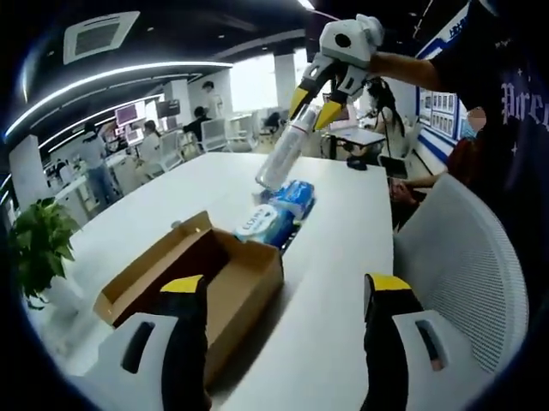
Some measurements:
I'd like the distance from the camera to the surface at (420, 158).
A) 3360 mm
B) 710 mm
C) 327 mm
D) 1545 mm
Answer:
A) 3360 mm
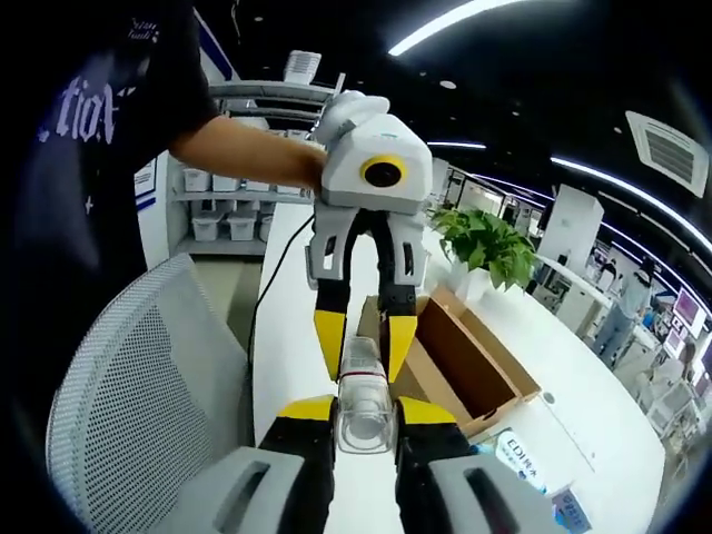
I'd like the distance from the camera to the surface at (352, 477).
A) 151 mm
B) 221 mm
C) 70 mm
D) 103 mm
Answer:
B) 221 mm
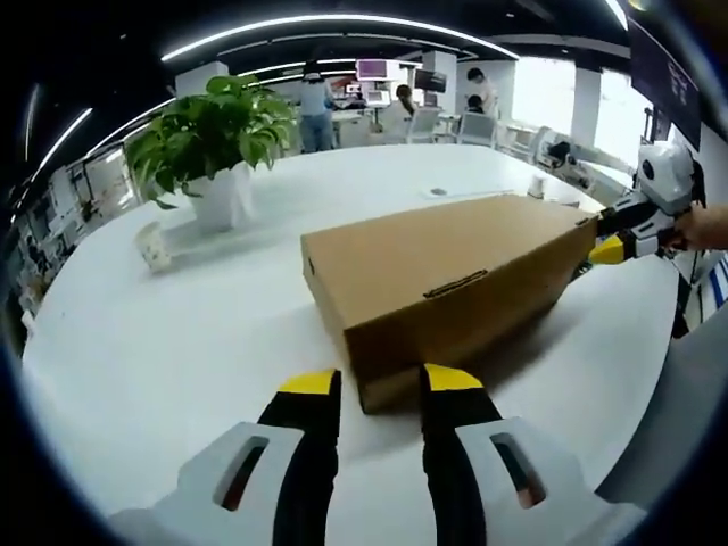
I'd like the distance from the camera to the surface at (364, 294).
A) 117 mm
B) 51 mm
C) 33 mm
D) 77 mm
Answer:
A) 117 mm
